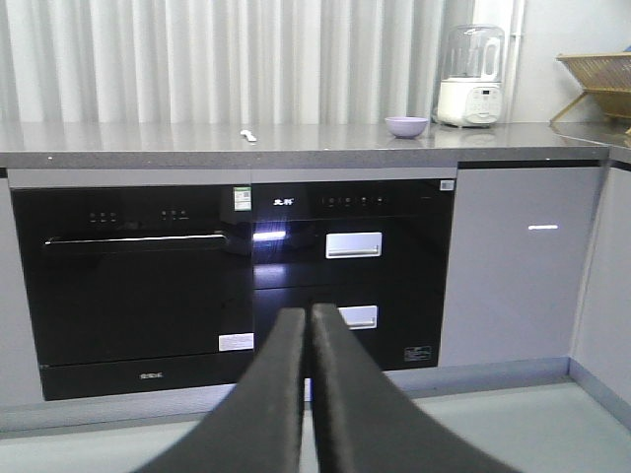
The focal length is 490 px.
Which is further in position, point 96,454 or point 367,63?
point 367,63

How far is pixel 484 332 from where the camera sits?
1.55 metres

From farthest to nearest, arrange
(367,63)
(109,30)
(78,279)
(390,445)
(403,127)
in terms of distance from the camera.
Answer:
(367,63) → (109,30) → (403,127) → (78,279) → (390,445)

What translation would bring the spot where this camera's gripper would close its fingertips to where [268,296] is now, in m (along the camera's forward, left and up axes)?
(1.269, 0.104, -0.198)

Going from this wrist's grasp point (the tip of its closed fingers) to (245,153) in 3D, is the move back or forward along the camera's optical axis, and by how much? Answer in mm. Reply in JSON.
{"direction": "forward", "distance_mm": 1128}

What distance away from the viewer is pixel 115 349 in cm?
135.0

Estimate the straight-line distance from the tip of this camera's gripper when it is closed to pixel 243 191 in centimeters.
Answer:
118.1

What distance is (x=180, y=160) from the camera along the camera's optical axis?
122.9cm

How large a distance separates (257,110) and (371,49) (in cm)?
48.4

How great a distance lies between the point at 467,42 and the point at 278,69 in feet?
2.28

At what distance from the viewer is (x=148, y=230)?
1.27 metres

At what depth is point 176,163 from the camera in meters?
1.23

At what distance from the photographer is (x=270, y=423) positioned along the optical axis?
0.07 m

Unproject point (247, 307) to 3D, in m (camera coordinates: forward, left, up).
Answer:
(1.388, 0.162, -0.261)

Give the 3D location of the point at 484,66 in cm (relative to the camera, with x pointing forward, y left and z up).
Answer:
(178.5, -65.0, 54.3)

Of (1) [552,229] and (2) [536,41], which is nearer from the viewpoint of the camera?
(1) [552,229]

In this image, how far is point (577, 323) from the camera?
1598 mm

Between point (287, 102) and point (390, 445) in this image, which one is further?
point (287, 102)

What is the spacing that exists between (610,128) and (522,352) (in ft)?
2.89

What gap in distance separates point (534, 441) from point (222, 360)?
0.92m

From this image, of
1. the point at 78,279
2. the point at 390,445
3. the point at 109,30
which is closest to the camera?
the point at 390,445

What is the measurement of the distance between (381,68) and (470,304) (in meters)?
0.94

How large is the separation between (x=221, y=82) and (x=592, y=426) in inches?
64.94

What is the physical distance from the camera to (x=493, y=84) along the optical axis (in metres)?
1.76

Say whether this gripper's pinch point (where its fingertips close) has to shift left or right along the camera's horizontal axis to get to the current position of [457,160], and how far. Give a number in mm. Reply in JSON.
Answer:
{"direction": "right", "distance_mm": 421}

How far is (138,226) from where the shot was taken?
1.26 meters

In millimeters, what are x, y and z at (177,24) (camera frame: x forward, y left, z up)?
(1733, 448, 677)
